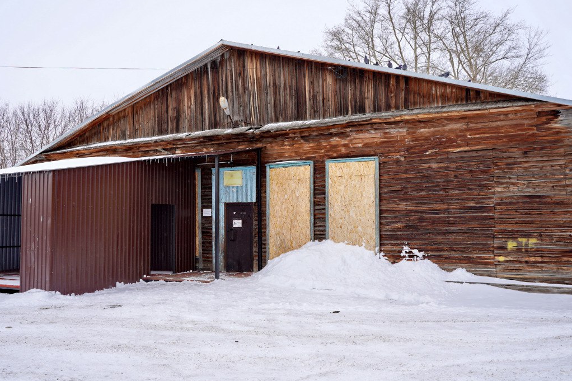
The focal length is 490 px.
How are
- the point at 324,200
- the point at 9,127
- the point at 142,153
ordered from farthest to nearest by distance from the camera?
the point at 9,127
the point at 142,153
the point at 324,200

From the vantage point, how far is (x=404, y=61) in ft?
97.5

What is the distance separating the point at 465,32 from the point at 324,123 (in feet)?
68.4

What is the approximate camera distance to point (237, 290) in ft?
34.9

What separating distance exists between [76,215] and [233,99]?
229 inches

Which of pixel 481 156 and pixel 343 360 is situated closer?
pixel 343 360

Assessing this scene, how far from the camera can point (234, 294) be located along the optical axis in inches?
399

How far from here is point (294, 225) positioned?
13098 millimetres

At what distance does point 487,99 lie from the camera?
10963 mm

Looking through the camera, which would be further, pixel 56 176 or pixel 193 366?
pixel 56 176

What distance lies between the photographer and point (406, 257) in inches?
458

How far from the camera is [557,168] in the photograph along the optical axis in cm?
1027

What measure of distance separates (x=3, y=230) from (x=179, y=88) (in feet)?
23.0

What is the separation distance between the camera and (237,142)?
14347 mm

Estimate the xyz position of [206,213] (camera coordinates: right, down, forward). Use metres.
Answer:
(-2.39, 0.69, 14.76)

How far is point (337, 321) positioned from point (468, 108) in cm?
593

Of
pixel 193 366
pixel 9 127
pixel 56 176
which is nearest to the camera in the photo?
pixel 193 366

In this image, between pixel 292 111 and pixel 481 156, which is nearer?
pixel 481 156

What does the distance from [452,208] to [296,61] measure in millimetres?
5814

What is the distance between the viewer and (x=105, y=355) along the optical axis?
594 centimetres

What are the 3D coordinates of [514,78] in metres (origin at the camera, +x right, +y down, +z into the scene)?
(13.45, -6.62, 29.08)

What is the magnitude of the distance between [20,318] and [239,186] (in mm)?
6894

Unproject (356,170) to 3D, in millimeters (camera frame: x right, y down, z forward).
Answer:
(1759, -505, 12355)
